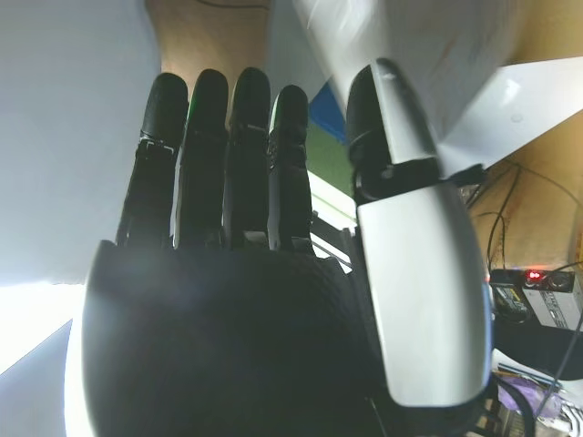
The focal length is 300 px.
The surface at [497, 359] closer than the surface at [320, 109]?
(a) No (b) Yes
(a)
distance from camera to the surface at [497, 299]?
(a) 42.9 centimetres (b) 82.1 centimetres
(b)
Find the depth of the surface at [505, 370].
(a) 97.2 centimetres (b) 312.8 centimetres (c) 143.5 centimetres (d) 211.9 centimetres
(a)
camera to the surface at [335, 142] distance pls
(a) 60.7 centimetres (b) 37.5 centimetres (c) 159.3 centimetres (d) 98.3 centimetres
(b)
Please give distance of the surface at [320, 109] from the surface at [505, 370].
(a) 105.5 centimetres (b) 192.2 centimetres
(a)
